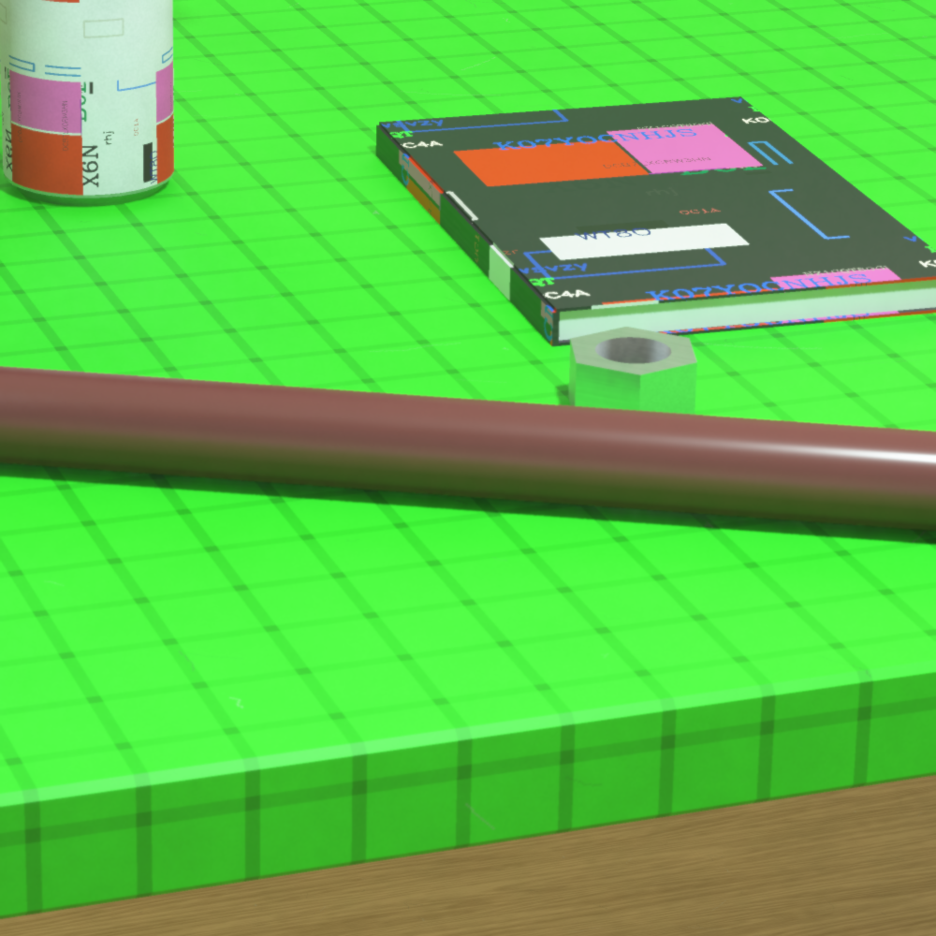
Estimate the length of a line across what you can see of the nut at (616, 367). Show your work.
True size ≈ 3.3 cm
Edges: (569, 364), (695, 373)
Size in the image = sqrt((695 - 569)^2 + (373 - 364)^2) = 126 px
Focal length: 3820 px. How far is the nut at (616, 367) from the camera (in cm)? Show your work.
Distance = focal length * true size / size in the image = 3820 * 3.3 / 126 = 100.0 cm
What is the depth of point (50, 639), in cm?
88.0
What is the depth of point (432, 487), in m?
0.954
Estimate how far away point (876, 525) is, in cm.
94.3
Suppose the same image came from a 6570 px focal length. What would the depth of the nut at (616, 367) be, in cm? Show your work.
Distance = focal length * true size / size in the image = 6570 * 3.3 / 126 = 172.1 cm
